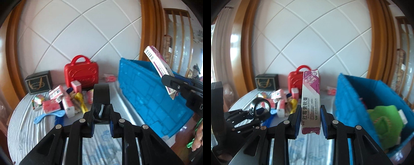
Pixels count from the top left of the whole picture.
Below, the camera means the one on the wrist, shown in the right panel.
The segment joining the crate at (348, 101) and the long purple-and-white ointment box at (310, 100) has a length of 22.9 cm.
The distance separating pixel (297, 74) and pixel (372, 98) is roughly 70.7 cm.
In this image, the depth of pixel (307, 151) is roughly 30.0 cm.
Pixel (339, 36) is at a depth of 64.9 cm.
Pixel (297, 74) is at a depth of 66.4 cm.
